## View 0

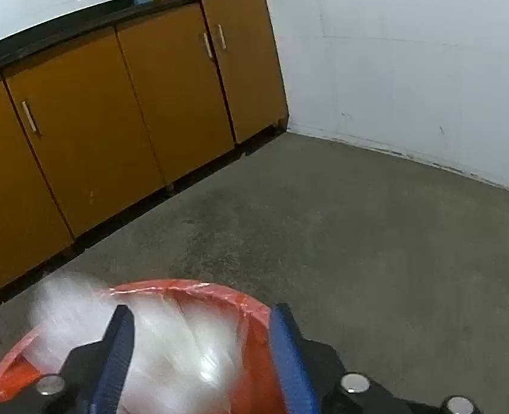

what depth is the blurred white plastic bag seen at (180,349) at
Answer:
The blurred white plastic bag seen at (180,349) sits about 0.313 meters away.
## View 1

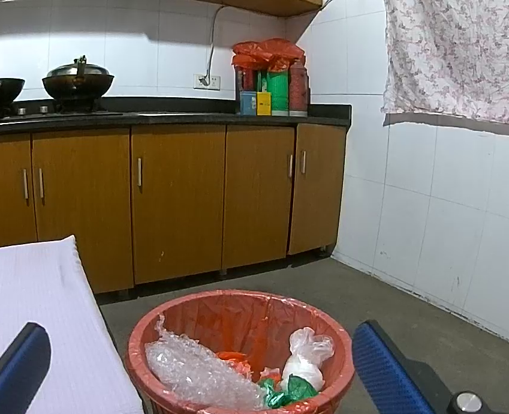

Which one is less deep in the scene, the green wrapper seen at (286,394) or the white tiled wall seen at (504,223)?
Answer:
Closer: the green wrapper
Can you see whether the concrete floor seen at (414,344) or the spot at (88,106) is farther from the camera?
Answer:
That would be the spot at (88,106).
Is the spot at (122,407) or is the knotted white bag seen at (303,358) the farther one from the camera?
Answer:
The knotted white bag seen at (303,358) is more distant.
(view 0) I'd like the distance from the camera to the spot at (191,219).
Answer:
1.328 meters.
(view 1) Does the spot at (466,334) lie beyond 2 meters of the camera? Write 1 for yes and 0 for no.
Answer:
0
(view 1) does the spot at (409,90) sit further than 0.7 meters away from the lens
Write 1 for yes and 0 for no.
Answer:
1
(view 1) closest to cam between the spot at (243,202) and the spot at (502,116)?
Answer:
The spot at (502,116) is closest.
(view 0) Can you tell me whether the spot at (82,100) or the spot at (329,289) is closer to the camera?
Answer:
The spot at (329,289) sits closer.
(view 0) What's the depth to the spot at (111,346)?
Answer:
About 0.092 meters.
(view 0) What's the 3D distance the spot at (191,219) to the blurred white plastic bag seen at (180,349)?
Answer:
roughly 1.030 meters
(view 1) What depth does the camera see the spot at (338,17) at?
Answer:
Roughly 1.874 meters.
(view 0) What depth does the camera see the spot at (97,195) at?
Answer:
1.237 meters or so.
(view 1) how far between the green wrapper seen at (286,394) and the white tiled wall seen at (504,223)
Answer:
Just about 1.290 meters.
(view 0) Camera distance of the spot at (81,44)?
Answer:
1.029 meters from the camera.
